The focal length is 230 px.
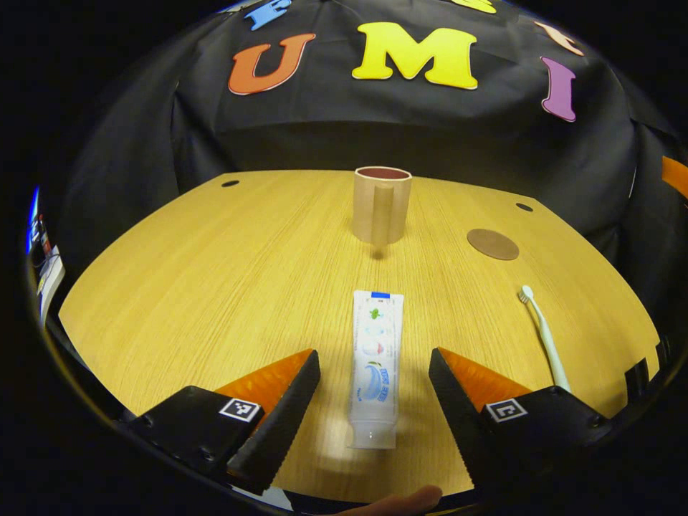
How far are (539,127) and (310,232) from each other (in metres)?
0.696

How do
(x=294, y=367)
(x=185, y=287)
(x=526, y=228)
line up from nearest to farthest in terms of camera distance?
(x=294, y=367), (x=185, y=287), (x=526, y=228)

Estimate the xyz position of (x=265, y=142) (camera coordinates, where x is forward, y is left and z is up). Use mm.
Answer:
(566, 242, 378)

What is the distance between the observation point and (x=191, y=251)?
0.895 ft

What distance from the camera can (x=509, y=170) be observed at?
1.597ft

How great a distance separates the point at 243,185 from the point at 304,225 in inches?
12.12

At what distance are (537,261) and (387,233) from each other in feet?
0.754

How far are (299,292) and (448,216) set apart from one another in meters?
0.278

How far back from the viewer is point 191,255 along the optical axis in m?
0.266

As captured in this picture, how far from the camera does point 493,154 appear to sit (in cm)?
47.0

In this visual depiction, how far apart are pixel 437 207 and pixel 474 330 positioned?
28.0 cm

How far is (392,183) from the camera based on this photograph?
0.748 feet

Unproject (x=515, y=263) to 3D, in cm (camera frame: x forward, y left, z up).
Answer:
(24.0, -22.4, -0.7)

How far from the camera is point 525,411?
0.049 metres

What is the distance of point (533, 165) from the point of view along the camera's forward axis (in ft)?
1.463

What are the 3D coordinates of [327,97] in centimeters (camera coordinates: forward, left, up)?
(46.5, 6.6, 48.1)

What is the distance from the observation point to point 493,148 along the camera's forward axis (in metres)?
0.459

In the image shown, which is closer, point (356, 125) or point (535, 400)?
point (535, 400)

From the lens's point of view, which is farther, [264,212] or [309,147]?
[309,147]

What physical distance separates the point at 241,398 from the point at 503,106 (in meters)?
0.763

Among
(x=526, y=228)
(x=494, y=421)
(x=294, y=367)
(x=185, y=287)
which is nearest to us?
(x=494, y=421)

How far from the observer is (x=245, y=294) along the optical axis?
0.210 m
